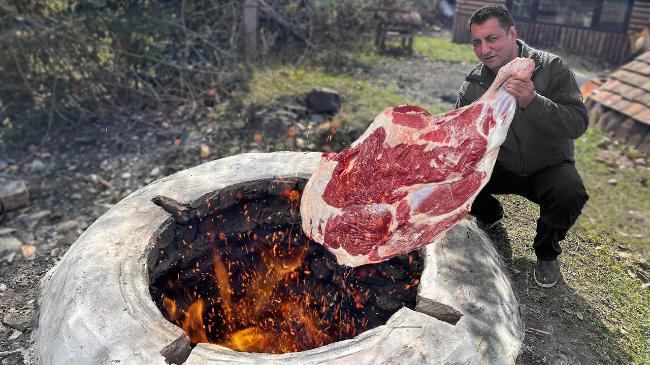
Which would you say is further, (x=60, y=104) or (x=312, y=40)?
(x=312, y=40)

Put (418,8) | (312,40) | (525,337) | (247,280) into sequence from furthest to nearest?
(418,8)
(312,40)
(247,280)
(525,337)

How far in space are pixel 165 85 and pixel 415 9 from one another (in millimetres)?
8516

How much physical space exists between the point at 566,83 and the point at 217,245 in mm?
2206

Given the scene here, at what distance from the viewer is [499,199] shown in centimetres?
369

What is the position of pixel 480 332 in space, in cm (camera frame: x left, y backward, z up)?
(-61, -172, -59)

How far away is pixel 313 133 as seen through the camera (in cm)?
551

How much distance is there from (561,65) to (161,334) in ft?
7.99

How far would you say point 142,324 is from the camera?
1.68 meters

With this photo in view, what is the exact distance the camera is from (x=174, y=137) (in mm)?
5488

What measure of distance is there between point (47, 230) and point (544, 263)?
13.7 feet

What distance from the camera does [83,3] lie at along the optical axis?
5262 mm

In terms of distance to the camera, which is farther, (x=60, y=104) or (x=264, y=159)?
(x=60, y=104)

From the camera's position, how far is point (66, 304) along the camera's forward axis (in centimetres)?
182

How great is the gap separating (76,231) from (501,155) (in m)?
3.70

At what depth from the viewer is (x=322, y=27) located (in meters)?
8.37

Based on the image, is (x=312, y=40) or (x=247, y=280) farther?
(x=312, y=40)

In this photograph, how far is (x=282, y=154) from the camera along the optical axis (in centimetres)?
281

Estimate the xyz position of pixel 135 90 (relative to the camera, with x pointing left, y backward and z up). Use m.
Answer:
(2.59, -5.95, 1.25)

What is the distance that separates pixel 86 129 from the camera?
5516mm

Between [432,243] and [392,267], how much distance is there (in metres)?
0.38

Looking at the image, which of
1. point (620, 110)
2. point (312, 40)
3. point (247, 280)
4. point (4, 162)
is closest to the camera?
point (247, 280)

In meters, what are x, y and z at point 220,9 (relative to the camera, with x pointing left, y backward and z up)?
(1.58, -6.59, 2.62)
